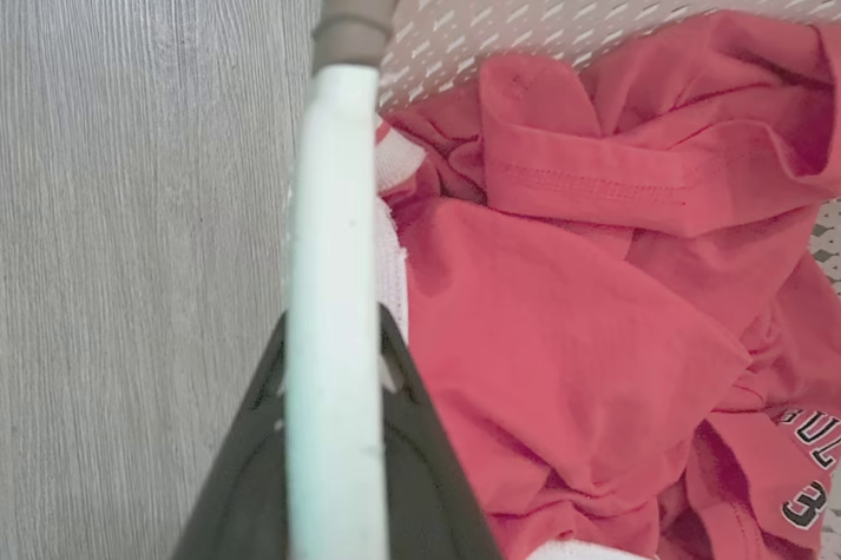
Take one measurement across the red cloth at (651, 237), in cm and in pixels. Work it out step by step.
Real size ≈ 17.2 cm
Edges: (601, 544), (687, 21)
Apparent size = √((687 - 601)² + (544 - 21)²) = 530 px
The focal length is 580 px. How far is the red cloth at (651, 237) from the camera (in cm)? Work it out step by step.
Depth = focal length · real size / apparent size = 580 · 17.2 / 530 = 18.8 cm
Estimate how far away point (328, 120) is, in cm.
7.9
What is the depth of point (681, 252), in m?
0.20
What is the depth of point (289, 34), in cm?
47.3
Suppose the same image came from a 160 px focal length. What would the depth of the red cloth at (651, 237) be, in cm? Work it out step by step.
Depth = focal length · real size / apparent size = 160 · 17.2 / 530 = 5.2 cm
